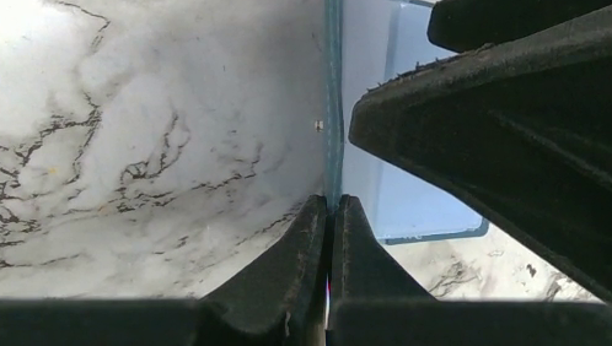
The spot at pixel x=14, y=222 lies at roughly 16.4 cm from the camera.
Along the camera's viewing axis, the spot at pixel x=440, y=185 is 12.0 cm out.
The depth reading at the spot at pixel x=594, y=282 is 10.1 cm.
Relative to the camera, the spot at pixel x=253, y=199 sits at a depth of 19.8 cm.
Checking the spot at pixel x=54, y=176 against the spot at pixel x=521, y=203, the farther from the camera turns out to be the spot at pixel x=54, y=176.
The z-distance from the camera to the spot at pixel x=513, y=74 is 9.4 cm.
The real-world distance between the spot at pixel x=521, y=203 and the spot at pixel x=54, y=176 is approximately 13.3 cm.
